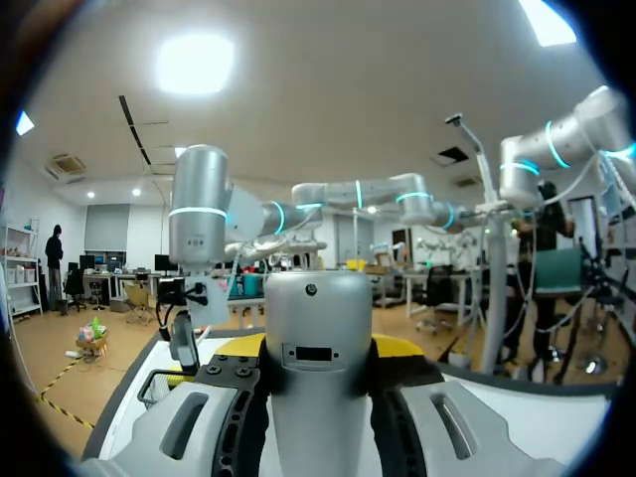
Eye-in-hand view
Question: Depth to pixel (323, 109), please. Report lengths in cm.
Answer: Its depth is about 196.8 cm.

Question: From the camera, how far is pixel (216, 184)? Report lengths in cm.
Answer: About 28.5 cm.

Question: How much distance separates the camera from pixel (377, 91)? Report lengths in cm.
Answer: 163.8 cm from the camera.

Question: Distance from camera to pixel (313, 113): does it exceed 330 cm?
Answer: No.

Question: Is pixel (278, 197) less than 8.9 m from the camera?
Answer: Yes.

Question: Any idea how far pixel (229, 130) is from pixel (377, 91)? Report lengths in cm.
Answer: Around 181.5 cm.

